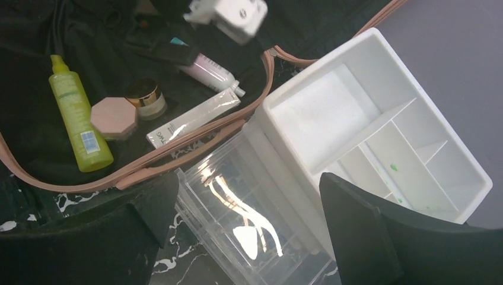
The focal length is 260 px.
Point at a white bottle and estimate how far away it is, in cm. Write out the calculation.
Position in the image: (206, 71)
Opposite edges: (208, 86), (220, 66)
Apparent span = √((220 − 208)² + (86 − 66)²) = 23 px
True span ≈ 4.3 cm
Distance = focal length × true span ÷ apparent span = 260 × 4.3 ÷ 23 = 48.6 cm
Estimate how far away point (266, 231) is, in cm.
47.6
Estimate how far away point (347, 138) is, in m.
0.326
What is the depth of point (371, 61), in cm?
32.4
